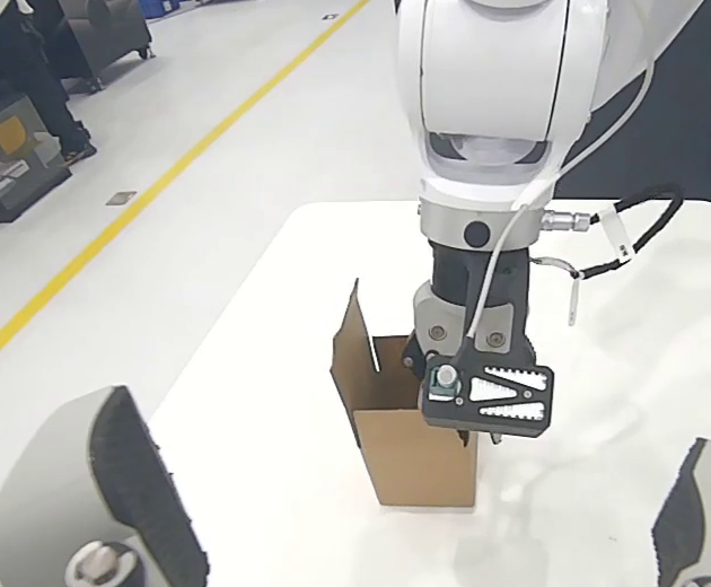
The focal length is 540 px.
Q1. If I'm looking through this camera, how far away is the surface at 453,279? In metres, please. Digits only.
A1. 0.340

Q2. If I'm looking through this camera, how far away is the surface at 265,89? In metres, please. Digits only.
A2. 3.612

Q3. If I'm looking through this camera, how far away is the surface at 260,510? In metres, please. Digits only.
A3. 0.458

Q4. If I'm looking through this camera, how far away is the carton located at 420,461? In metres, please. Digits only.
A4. 0.388

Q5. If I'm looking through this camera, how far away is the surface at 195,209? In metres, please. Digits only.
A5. 2.509

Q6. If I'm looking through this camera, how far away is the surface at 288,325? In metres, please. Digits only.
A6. 0.659

